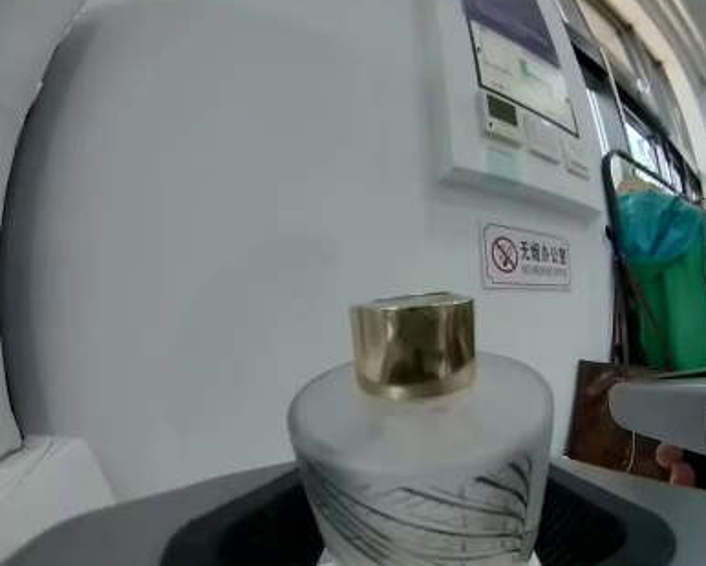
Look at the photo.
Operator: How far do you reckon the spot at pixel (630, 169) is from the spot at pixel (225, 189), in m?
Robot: 1.006 m or so.
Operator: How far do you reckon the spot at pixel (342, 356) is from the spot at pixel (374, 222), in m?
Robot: 0.184 m or so.
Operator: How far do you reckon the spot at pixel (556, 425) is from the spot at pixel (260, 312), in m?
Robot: 0.596 m or so.
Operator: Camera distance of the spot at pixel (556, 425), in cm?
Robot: I'd say 42.3 cm.
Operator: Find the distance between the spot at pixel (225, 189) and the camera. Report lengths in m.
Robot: Close to 0.340 m.
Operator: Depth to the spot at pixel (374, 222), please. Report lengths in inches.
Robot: 15.1 in.
